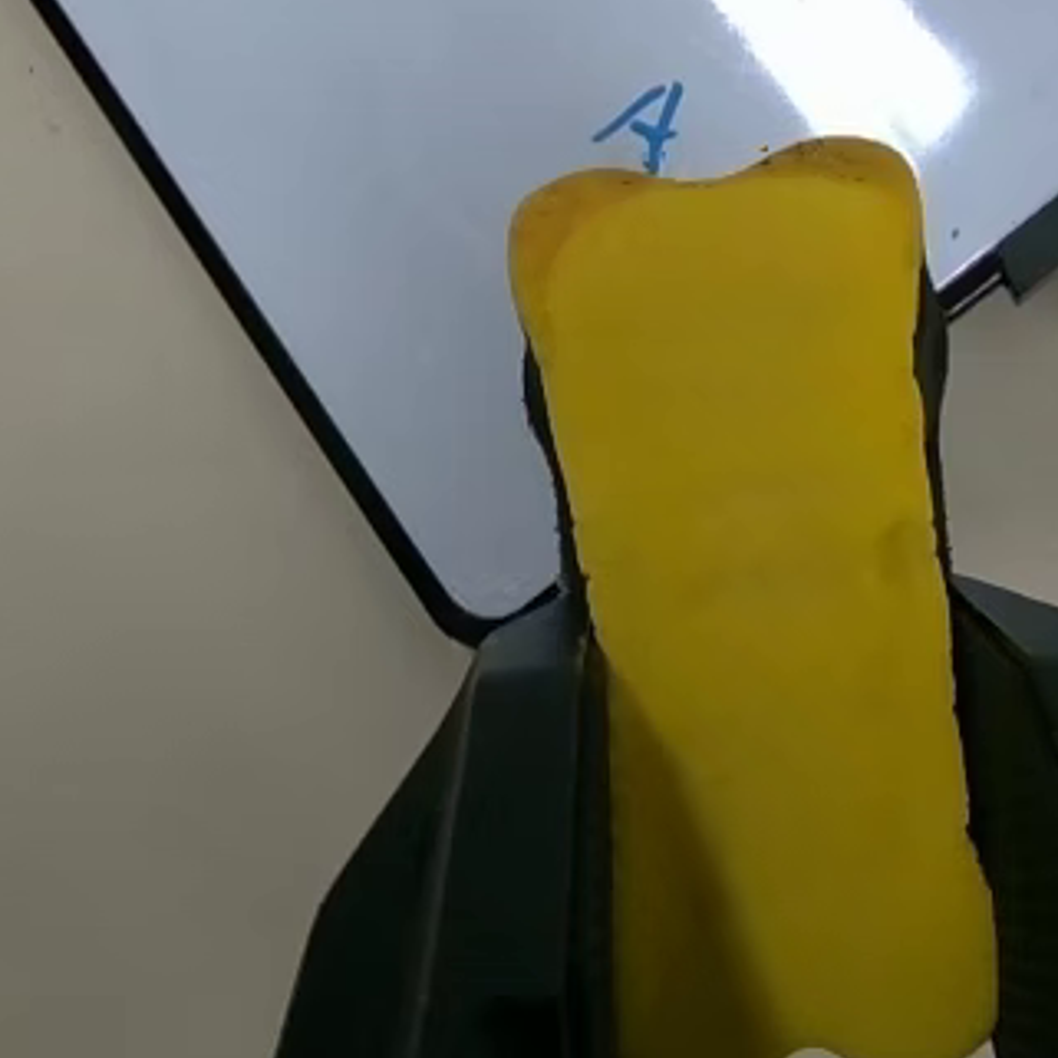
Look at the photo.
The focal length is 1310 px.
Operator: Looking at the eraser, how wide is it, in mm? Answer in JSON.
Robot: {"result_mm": 23}
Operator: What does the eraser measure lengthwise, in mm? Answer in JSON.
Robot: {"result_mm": 59}
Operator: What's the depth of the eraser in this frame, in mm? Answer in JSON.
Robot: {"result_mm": 83}
